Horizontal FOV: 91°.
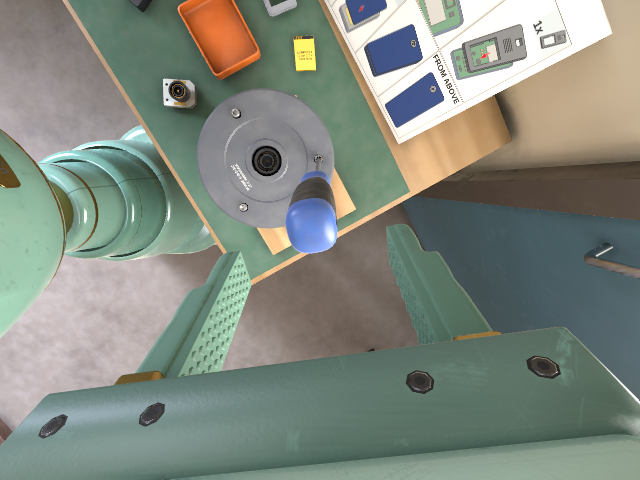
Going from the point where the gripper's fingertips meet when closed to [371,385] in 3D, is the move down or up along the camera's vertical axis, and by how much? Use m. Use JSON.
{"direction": "down", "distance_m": 0.018}

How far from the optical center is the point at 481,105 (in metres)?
0.58

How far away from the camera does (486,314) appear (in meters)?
1.14

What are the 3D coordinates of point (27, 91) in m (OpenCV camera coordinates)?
(-1.138, -0.578, 1.225)

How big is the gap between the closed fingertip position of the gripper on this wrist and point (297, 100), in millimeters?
259

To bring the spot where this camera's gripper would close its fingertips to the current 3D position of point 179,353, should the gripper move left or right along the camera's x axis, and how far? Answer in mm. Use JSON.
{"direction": "left", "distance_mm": 40}

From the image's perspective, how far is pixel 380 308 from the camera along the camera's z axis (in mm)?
1494

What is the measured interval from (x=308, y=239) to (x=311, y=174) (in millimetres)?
89

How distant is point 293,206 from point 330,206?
0.071 ft

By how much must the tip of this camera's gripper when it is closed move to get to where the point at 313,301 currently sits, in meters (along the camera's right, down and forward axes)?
(-0.028, 0.278, 1.310)

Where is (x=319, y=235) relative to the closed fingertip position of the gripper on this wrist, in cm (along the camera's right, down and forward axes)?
(0.2, -1.0, 2.7)

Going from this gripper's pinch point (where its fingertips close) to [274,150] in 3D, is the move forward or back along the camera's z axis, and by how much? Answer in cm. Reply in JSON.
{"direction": "forward", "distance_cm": 22.6}

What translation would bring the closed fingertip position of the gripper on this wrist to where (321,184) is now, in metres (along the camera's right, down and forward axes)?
(0.003, -0.046, 0.061)

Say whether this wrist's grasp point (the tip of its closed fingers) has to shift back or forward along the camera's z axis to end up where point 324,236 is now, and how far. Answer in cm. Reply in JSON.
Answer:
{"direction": "forward", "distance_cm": 2.7}

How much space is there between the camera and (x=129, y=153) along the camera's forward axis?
81.2 cm

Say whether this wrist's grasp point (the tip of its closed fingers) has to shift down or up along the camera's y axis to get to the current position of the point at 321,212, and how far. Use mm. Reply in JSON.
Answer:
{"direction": "up", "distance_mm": 23}

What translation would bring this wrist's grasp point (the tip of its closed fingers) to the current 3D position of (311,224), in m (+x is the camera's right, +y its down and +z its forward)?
(-0.003, -0.017, 0.024)

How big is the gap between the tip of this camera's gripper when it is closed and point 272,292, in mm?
1326

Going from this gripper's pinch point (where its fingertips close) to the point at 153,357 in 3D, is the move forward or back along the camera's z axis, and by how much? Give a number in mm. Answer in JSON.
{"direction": "back", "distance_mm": 59}

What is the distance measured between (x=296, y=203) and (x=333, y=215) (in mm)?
23
